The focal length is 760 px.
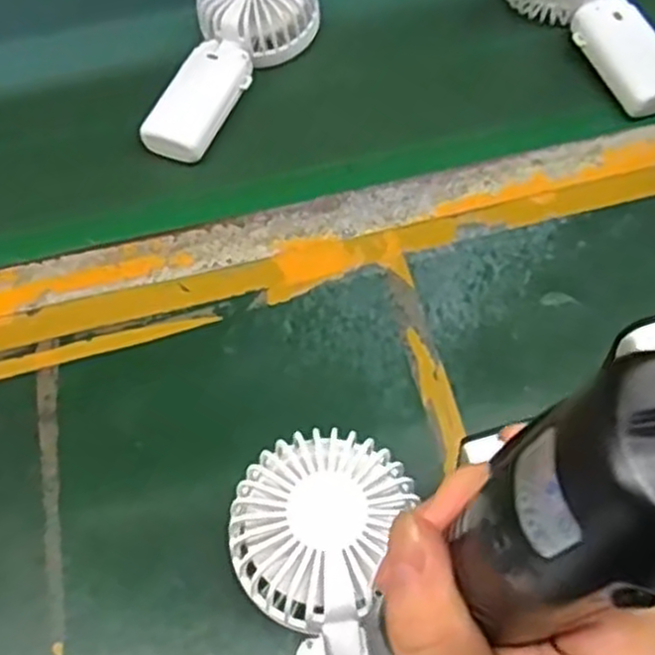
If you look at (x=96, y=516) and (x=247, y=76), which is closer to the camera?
(x=96, y=516)

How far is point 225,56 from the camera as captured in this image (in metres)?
0.537

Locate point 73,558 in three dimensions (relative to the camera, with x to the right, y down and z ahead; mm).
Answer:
(-130, 118, 391)

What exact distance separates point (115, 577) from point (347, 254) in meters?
0.227

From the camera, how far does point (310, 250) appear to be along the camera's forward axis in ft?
1.564

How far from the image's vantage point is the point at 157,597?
37.9 cm

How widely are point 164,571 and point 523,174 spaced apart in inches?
12.73

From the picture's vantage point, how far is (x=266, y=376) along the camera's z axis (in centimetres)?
43.4

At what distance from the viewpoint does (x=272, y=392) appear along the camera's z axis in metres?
0.429

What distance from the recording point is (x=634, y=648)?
181mm

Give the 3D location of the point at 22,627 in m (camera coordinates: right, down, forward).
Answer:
(-0.150, 0.148, 0.376)

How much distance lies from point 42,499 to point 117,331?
0.105 meters

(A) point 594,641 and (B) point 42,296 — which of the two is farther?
(B) point 42,296

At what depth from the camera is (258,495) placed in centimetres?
33.9

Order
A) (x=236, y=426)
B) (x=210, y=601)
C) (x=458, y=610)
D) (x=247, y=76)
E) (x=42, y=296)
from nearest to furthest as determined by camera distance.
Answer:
1. (x=458, y=610)
2. (x=210, y=601)
3. (x=236, y=426)
4. (x=42, y=296)
5. (x=247, y=76)

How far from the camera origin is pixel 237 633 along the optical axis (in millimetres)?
364

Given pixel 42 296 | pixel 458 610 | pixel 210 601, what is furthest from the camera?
pixel 42 296

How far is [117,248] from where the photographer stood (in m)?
0.491

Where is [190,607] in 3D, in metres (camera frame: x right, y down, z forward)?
(-0.067, 0.137, 0.373)

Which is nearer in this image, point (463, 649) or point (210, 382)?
point (463, 649)

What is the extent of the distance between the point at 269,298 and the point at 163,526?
0.146 metres

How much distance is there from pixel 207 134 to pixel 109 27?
0.189 m

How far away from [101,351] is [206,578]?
0.151 metres
